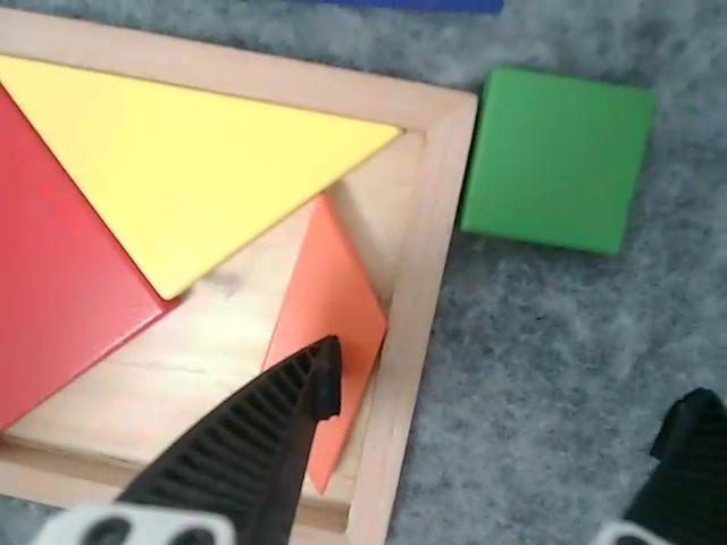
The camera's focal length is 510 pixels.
Comparing the green square with the orange triangle, the object at greater depth is the orange triangle.
The true width of the green square is four centimetres.
